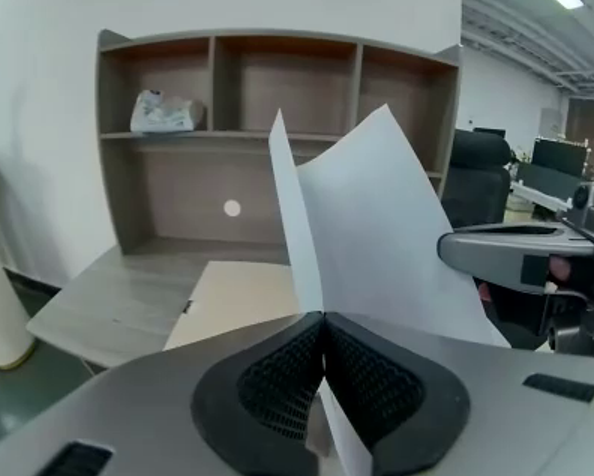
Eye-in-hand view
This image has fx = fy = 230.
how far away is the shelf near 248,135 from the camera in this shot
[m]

Depth: 0.446 m.

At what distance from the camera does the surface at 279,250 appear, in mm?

I'd say 689 mm.

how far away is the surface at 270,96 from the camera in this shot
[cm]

It's roughly 51.9 cm from the lens.

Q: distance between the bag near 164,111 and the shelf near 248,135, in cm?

It's about 20.1 cm.

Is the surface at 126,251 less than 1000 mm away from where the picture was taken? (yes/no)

Yes

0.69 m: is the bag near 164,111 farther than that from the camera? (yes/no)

No

